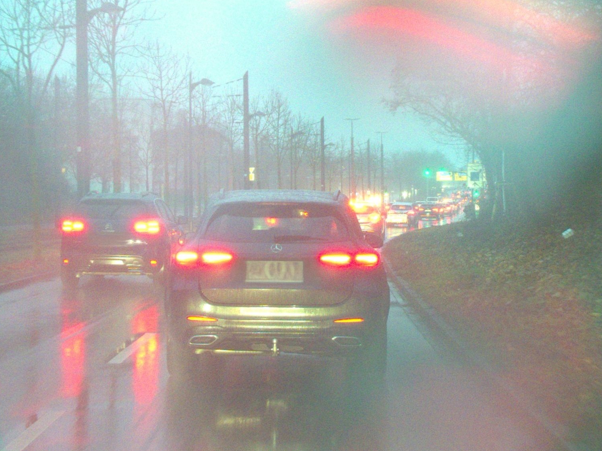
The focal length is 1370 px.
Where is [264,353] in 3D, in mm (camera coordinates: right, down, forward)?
(-283, 978, 10473)

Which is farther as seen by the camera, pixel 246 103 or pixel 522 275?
pixel 522 275

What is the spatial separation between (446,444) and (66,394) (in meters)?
2.90

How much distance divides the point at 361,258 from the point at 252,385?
1275 mm

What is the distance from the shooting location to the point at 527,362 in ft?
38.1

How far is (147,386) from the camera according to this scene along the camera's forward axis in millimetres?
10510

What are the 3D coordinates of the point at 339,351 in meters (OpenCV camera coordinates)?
(0.30, 0.96, 10.46)

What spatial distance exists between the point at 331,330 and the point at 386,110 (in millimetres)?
1731

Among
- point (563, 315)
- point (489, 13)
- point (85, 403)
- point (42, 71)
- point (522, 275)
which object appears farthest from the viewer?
point (42, 71)

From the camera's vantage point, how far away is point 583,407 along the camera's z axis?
29.3 ft

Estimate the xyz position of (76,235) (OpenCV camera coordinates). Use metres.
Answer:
(-3.72, 0.17, 22.71)

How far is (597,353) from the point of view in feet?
37.0

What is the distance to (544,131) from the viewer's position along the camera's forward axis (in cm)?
3540

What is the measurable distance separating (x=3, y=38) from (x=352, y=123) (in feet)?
65.9

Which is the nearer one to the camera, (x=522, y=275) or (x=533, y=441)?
(x=533, y=441)

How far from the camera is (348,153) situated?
34.6ft

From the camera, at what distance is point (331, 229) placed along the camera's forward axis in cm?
1052

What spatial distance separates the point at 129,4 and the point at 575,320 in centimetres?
2828

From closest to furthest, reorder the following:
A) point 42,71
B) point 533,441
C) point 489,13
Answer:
point 533,441 < point 489,13 < point 42,71

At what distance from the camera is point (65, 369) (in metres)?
10.3

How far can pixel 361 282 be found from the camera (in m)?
10.5

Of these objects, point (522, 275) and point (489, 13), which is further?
point (489, 13)

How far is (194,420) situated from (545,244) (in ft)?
40.1
